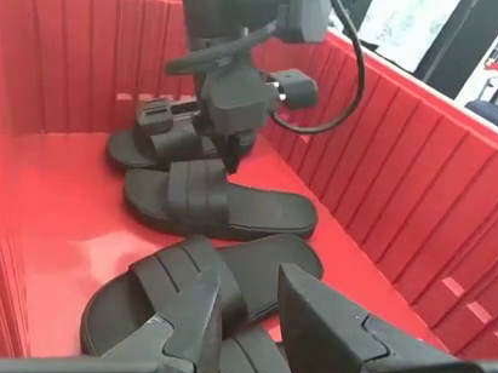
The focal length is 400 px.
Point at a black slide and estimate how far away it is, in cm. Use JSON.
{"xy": [185, 201], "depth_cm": 44.2}
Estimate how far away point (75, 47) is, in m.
0.493
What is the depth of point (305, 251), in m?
0.437
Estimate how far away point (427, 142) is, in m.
0.403
